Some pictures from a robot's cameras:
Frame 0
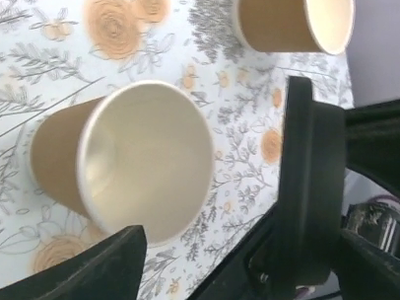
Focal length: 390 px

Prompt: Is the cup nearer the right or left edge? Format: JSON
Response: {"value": "left"}

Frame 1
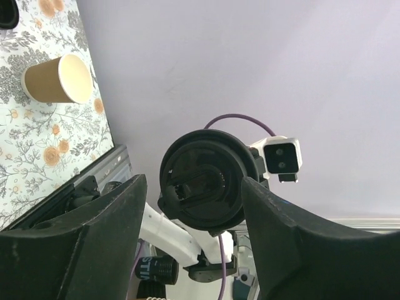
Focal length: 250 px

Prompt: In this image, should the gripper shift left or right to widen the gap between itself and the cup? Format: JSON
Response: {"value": "right"}

